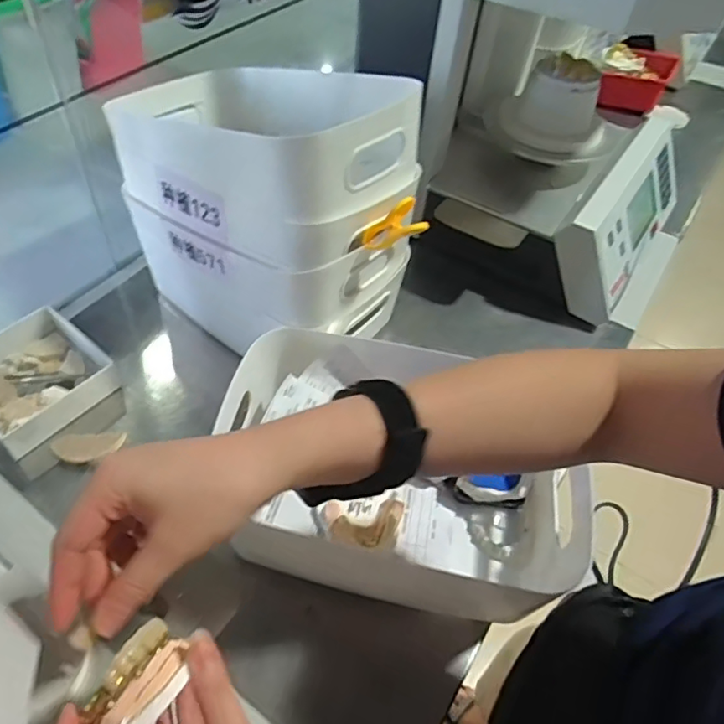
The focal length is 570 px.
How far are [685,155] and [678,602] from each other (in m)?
0.904

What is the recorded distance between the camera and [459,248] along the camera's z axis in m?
0.771

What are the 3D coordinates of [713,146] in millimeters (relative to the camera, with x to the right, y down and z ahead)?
(632, -391, 1061)

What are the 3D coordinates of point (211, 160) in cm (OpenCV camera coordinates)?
(-13.3, -17.9, 49.1)

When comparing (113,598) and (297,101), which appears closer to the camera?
(113,598)

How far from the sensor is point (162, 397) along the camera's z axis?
628 mm

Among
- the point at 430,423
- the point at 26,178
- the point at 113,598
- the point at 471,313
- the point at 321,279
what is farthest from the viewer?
the point at 26,178

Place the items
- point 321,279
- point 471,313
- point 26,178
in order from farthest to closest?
point 26,178
point 471,313
point 321,279

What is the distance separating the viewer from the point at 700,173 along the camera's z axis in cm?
106.1

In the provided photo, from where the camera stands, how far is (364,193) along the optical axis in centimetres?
50.2

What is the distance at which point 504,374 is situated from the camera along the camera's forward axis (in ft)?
1.096

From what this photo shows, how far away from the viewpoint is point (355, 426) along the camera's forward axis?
30.1cm

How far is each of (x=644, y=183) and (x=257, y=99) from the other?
0.538 m

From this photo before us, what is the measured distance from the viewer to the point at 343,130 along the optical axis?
445 mm

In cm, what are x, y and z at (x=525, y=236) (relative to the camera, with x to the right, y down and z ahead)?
(19.6, -15.2, 69.8)

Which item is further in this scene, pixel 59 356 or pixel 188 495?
pixel 59 356

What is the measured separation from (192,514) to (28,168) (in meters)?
0.796

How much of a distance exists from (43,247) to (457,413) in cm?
66.8

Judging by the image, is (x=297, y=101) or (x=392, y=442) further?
(x=297, y=101)

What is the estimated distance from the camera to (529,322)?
74.5cm

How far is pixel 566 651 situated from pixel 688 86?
111.6 centimetres

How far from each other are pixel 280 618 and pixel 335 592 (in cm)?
5.3

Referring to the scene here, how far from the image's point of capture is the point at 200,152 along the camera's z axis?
0.494 m
